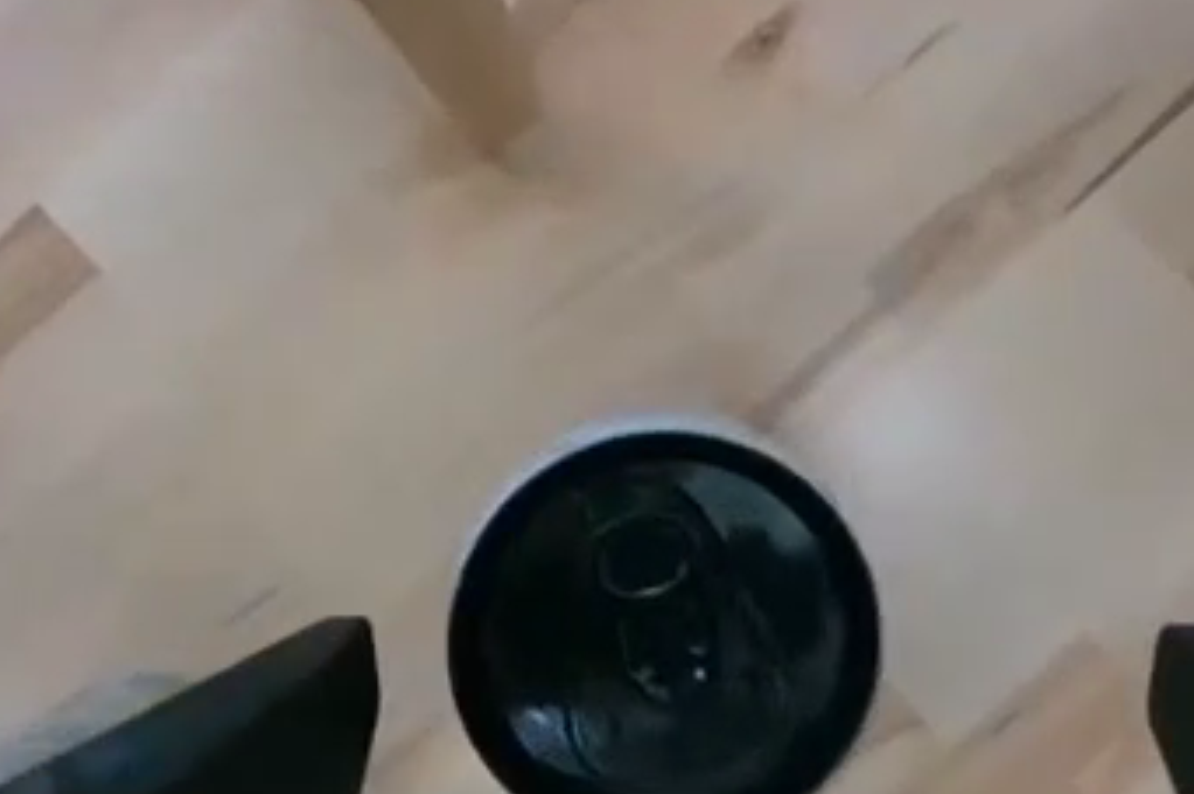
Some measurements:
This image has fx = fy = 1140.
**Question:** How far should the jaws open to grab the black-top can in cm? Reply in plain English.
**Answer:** The true width of the black-top can is 5.4 centimetres.

